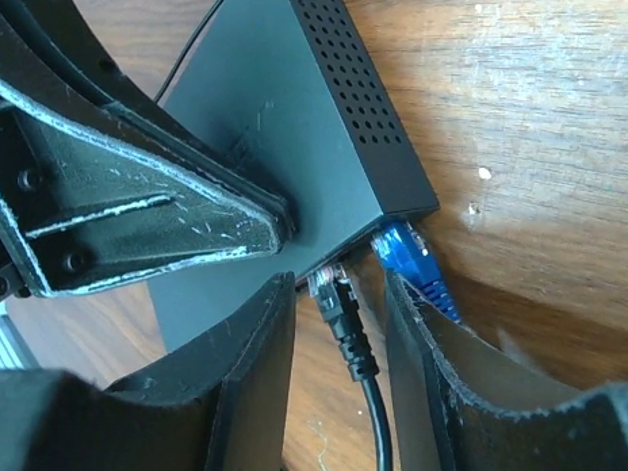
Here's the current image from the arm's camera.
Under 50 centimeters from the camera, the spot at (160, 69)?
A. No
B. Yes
B. Yes
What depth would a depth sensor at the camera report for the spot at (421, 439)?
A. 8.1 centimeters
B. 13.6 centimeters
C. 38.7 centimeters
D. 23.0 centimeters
A. 8.1 centimeters
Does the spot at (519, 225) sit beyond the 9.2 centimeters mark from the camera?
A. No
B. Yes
B. Yes
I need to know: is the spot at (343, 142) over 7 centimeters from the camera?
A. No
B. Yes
B. Yes
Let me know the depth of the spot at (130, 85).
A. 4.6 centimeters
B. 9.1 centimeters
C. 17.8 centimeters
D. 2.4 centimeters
C. 17.8 centimeters
